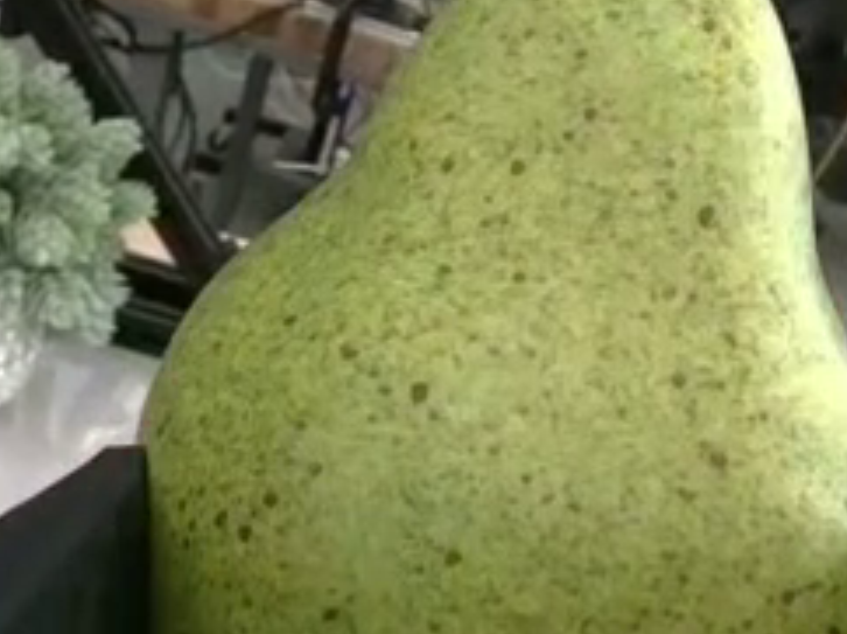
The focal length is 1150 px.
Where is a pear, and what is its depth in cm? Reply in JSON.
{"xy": [537, 408], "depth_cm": 8.7}
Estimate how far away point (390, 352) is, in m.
0.089
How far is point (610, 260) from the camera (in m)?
0.090
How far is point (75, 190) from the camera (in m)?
0.418
